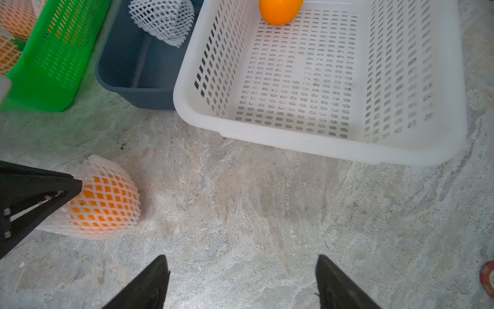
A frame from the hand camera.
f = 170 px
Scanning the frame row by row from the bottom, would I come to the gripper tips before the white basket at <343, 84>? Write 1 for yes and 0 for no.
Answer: 1
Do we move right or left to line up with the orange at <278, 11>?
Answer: right
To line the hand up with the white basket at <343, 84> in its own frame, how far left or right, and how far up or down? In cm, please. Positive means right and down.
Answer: 16.4, -6.9
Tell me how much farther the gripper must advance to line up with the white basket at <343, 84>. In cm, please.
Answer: 23.8
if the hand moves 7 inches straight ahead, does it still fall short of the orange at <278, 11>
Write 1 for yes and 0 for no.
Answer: 1
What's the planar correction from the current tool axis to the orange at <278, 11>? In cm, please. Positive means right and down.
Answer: 6.3, -17.0
